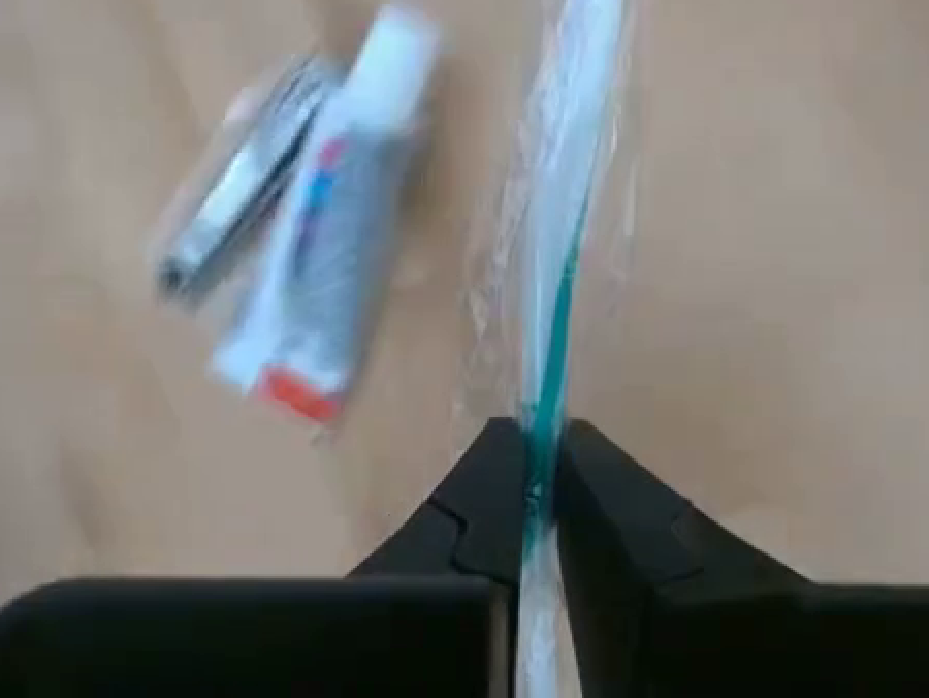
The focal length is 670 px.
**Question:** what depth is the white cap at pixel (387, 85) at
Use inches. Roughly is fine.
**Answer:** about 6in

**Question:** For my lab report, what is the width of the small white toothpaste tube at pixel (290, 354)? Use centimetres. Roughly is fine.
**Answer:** about 3cm

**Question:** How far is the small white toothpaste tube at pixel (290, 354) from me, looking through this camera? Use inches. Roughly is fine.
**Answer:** about 7in

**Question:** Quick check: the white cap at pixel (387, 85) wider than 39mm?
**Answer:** no

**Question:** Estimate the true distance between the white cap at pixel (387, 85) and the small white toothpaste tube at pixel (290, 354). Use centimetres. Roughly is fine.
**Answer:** about 7cm

